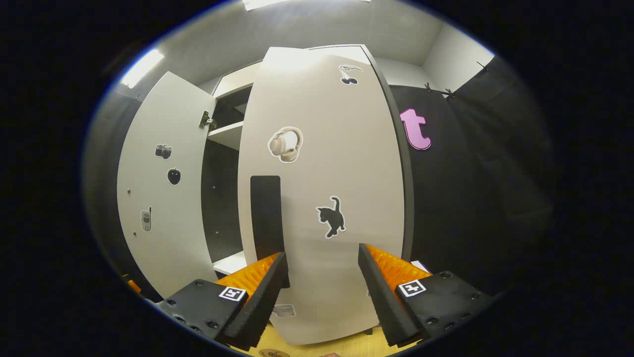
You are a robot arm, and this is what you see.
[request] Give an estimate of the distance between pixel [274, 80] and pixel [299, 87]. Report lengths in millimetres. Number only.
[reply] 76
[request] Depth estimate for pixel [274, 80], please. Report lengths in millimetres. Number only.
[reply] 299
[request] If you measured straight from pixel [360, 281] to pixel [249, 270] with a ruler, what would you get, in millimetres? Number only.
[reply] 237
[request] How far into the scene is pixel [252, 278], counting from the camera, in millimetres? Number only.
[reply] 92
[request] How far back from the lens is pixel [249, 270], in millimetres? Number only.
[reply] 104
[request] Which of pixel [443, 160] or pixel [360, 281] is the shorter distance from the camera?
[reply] pixel [360, 281]
